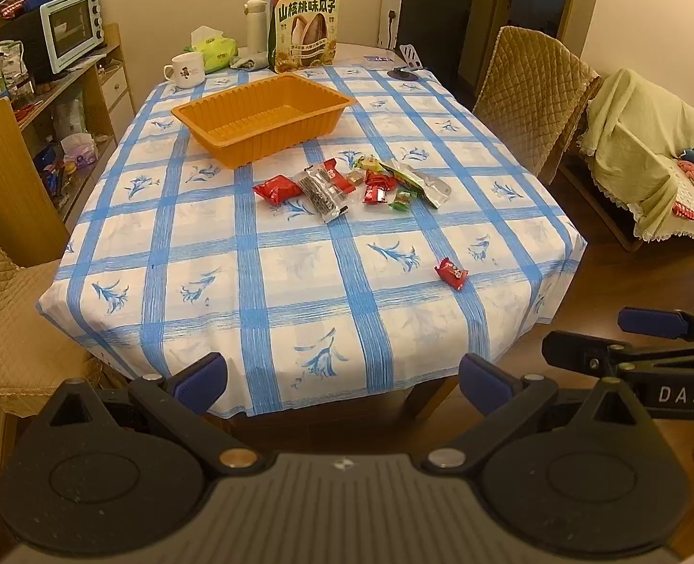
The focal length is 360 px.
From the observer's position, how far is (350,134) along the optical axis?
2.000ft

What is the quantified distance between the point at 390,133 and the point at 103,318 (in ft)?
1.840

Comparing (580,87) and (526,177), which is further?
(580,87)

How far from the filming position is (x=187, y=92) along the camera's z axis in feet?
2.396

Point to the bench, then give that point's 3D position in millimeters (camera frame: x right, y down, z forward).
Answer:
(257, 302), at (-95, 22, 372)

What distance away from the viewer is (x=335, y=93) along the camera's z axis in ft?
1.928

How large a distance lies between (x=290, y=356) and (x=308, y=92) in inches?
20.86

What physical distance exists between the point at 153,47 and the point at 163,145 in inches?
45.71

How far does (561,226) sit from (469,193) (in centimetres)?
16.7

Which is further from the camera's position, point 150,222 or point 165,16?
point 165,16

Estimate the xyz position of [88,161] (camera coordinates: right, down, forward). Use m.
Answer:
(-0.973, -0.445, 1.019)

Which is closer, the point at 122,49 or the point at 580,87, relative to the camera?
the point at 580,87

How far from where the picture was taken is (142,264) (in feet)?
1.287

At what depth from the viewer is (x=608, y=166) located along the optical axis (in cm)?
159.5

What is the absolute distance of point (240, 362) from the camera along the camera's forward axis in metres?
0.327

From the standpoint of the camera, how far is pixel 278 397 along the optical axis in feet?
1.094

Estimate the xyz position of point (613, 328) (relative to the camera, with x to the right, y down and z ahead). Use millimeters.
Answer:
(1219, 223, 1288)

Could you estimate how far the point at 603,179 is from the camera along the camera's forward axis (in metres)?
1.661
